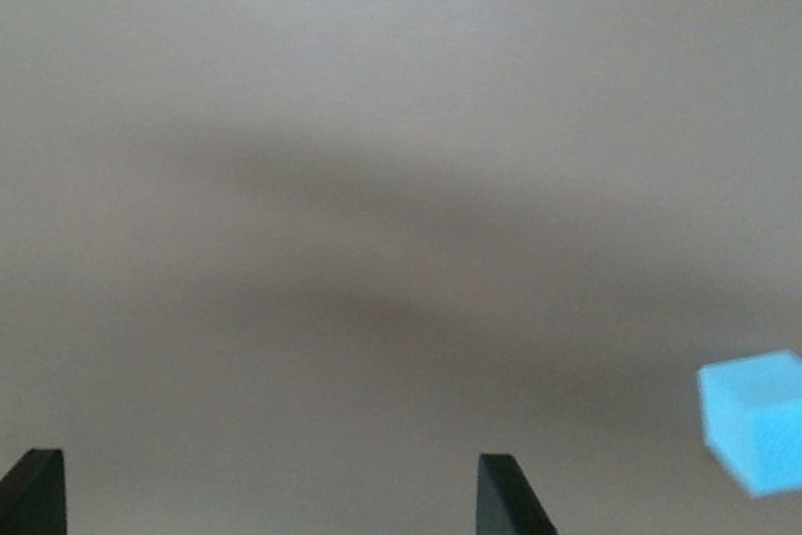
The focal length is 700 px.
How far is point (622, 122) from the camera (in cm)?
45.2
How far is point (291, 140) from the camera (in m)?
0.467
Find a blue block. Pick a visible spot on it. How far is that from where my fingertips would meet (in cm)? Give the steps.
Where the fingertips would meet: pixel (274, 466), depth: about 16.4 cm
Blue block: pixel (772, 409), depth: about 43.0 cm
Ahead = object depth - fingertip depth = 43.0 - 16.4 = 26.6 cm
Right of the fingertips: about 29.2 cm
Down from the fingertips: about 6.7 cm
Distance = sqrt(ahead^2 + right^2 + down^2) = sqrt(26.6^2 + 29.2^2 + 6.7^2) = 40.1 cm
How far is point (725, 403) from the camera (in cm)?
46.2
